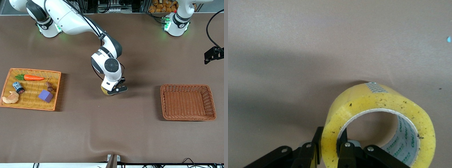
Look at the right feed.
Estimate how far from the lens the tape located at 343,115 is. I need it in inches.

The tape located at 343,115 sits about 4.8 inches away.

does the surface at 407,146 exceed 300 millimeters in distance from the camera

No.

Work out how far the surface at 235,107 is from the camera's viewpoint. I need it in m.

0.212 meters.

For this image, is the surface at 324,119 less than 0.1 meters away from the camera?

No.

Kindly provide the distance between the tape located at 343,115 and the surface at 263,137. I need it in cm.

Around 17.0 centimeters.

